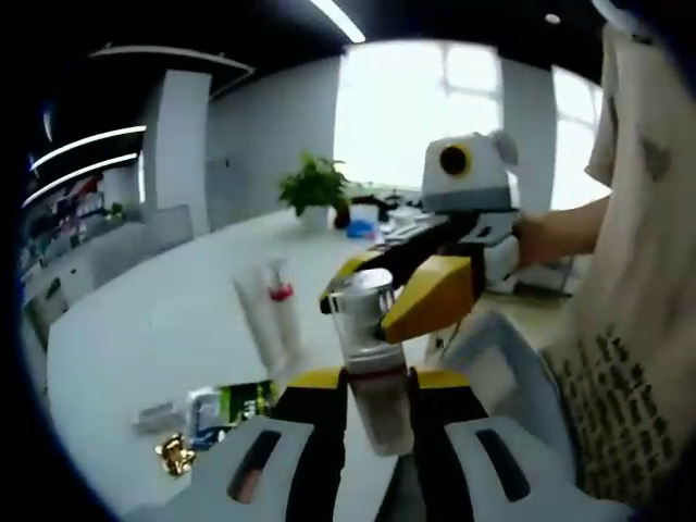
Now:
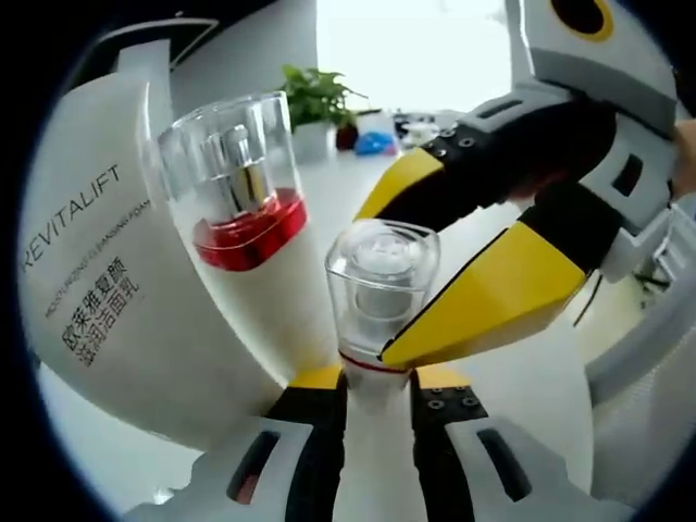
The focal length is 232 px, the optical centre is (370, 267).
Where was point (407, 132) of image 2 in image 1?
[390, 217]
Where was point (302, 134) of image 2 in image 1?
[309, 214]
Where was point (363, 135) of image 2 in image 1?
[353, 221]
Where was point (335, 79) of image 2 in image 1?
[337, 168]
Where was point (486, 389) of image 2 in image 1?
hidden
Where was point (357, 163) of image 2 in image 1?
[346, 243]
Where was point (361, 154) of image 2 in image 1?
[349, 237]
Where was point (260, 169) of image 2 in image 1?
[284, 280]
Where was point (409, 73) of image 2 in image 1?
[411, 151]
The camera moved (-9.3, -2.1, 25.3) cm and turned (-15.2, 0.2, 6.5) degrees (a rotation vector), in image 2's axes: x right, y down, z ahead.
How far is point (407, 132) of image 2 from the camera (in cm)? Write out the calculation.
Same point in image 1: (390, 217)
Lens distortion: too large to triangulate
Estimated depth: about 81.8 cm
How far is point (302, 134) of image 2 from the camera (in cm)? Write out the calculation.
Same point in image 1: (309, 214)
Lens distortion: too large to triangulate
Estimated depth: about 64.4 cm
